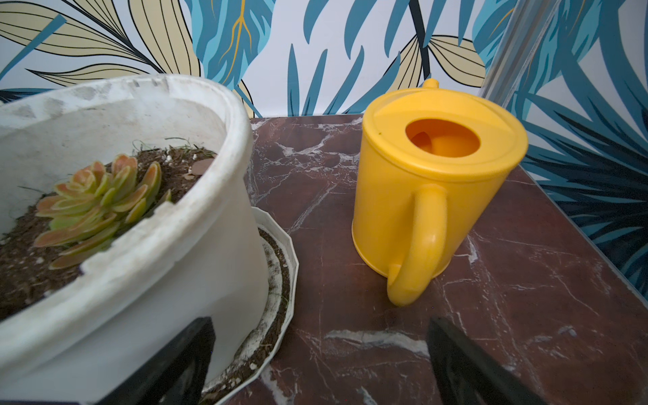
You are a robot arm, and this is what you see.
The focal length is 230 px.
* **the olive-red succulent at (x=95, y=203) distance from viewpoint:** 4 inches
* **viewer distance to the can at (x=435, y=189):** 5 inches
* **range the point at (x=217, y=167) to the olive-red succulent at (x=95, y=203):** 3 inches
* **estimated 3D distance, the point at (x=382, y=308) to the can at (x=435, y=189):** 4 inches
